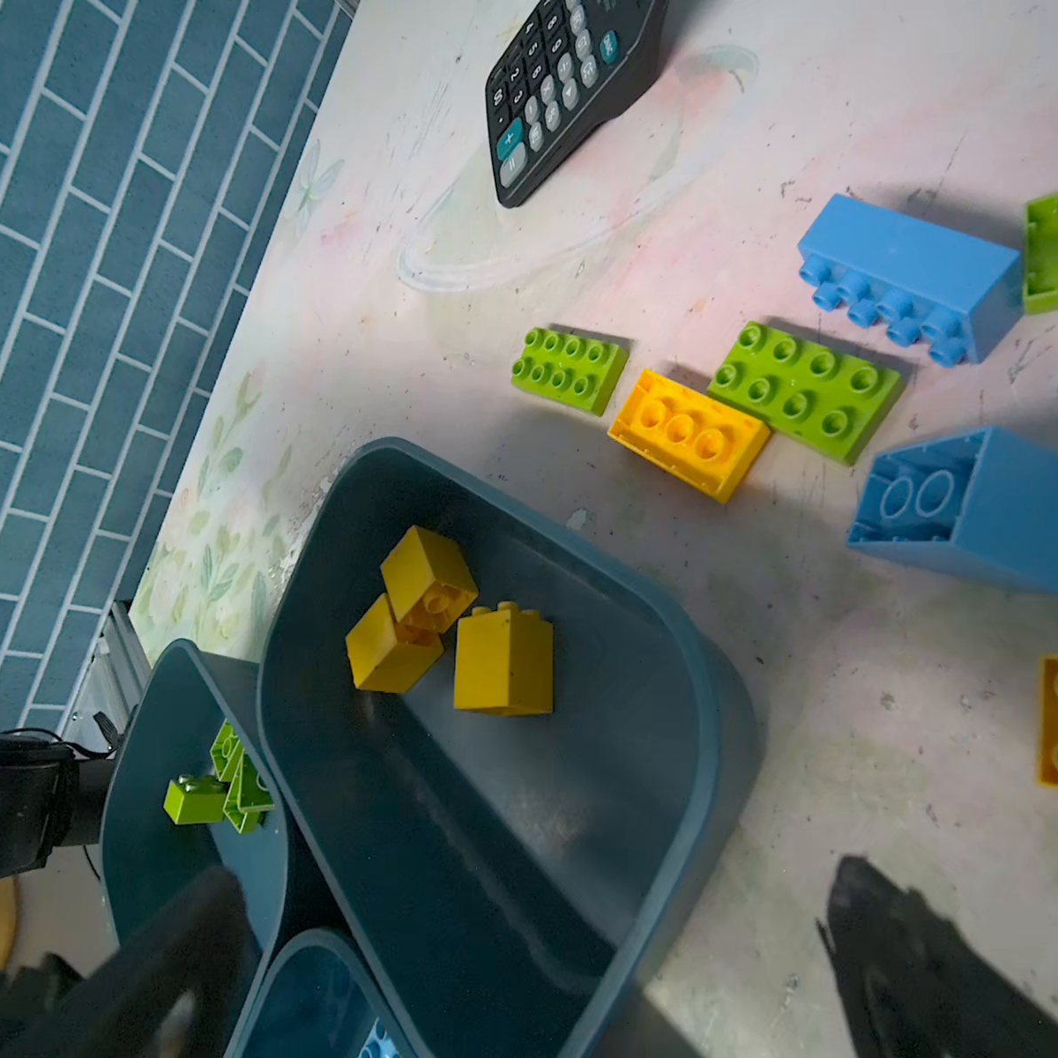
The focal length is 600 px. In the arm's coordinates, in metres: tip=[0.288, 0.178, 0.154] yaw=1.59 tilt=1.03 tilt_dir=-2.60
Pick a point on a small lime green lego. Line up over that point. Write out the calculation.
Small lime green lego: pixel (813, 391)
Spot straight below the gripper: (794, 844)
Error right in the image ~ 0.035 m
Error up in the image ~ 0.142 m
Image right, in the arm's axes = (cos(yaw), sin(yaw)) = (cos(1.59), sin(1.59)) = (-0.019, 1.000)
Image up, in the arm's axes = (-sin(yaw), cos(yaw)) = (-1.000, -0.019)
Move = error right * image right + error up * image up = 0.035 * (-0.019, 1.000) + 0.142 * (-1.000, -0.019) = (-0.143, 0.032) m
Target = tip + move = (0.288, 0.178) + (-0.143, 0.032) = (0.145, 0.210) m
Distance to move = sqrt((-0.143)**2 + 0.032**2) = 0.147 m
Already lined up (within 0.02 m)? 0.147 >= 0.02, so no
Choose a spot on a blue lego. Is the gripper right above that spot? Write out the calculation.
Blue lego: pixel (919, 277)
Spot straight below the gripper: (794, 844)
Error right in the image ~ 0.073 m
Error up in the image ~ 0.153 m
Image right, in the arm's axes = (cos(yaw), sin(yaw)) = (cos(1.59), sin(1.59)) = (-0.019, 1.000)
Image up, in the arm's axes = (-sin(yaw), cos(yaw)) = (-1.000, -0.019)
Move = error right * image right + error up * image up = 0.073 * (-0.019, 1.000) + 0.153 * (-1.000, -0.019) = (-0.154, 0.070) m
Target = tip + move = (0.288, 0.178) + (-0.154, 0.070) = (0.134, 0.248) m
Distance to move = sqrt((-0.154)**2 + 0.070**2) = 0.169 m
Lined up (within 0.02 m)? 0.169 >= 0.02, so no
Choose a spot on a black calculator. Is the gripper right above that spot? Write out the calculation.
Black calculator: pixel (577, 63)
Spot straight below the gripper: (794, 844)
Error right in the image ~ -0.045 m
Error up in the image ~ 0.372 m
Image right, in the arm's axes = (cos(yaw), sin(yaw)) = (cos(1.59), sin(1.59)) = (-0.019, 1.000)
Image up, in the arm's axes = (-sin(yaw), cos(yaw)) = (-1.000, -0.019)
Move = error right * image right + error up * image up = -0.045 * (-0.019, 1.000) + 0.372 * (-1.000, -0.019) = (-0.371, -0.052) m
Target = tip + move = (0.288, 0.178) + (-0.371, -0.052) = (-0.083, 0.126) m
Distance to move = sqrt((-0.371)**2 + (-0.052)**2) = 0.375 m
Lined up (within 0.02 m)? 0.375 >= 0.02, so no
